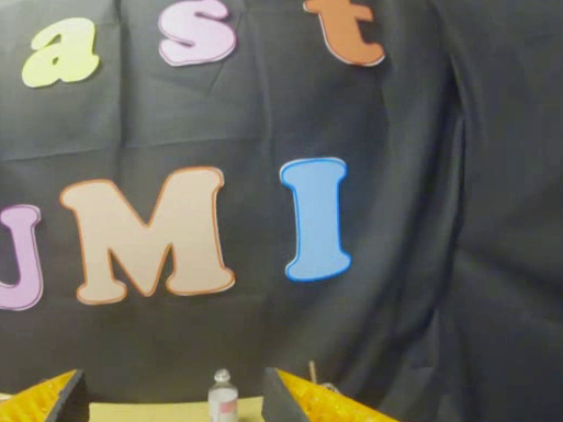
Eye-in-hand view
Of the two, the spot at (313, 20) and the pink label at pixel (224, 406), the one nearest the camera is the pink label at pixel (224, 406).
The spot at (452, 158) lies at roughly 888 mm from the camera.
Measured from the camera, the closer of the spot at (142, 162) and the spot at (440, 90) is the spot at (142, 162).
From the viewpoint of this photo, the spot at (229, 38) is 792 mm away.
The straight-line distance between the spot at (452, 158) and the pink label at pixel (224, 406) is 877 mm.
The distance of the spot at (229, 38) from the spot at (256, 64) is about 108 mm.
